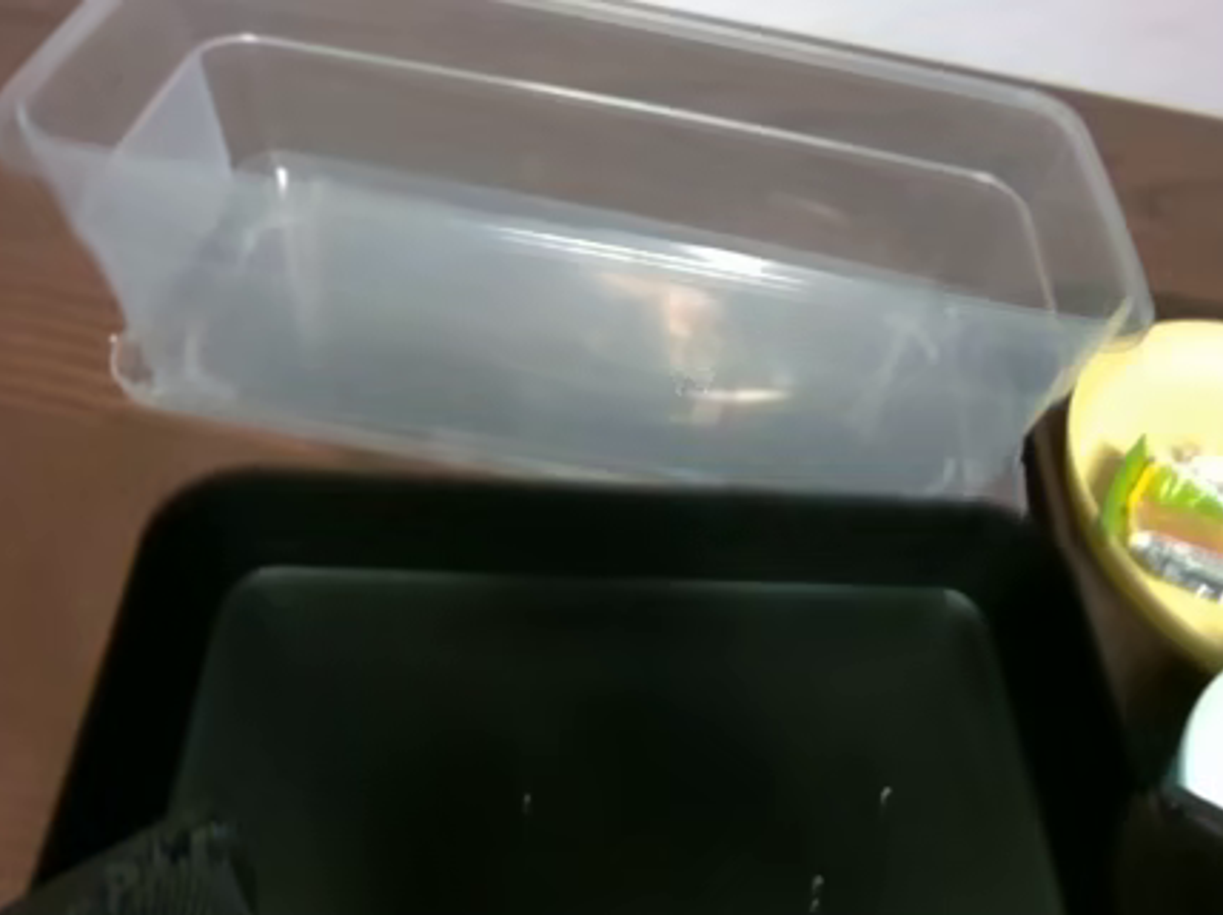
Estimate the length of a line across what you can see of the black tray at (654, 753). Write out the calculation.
Actual span ≈ 27.3 cm
Edges: (77, 745), (1123, 763)
Span in the image = √((1123 − 77)² + (763 − 745)²) = 1046 px
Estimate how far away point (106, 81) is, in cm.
27.4
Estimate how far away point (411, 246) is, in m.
0.250
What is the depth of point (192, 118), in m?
0.320
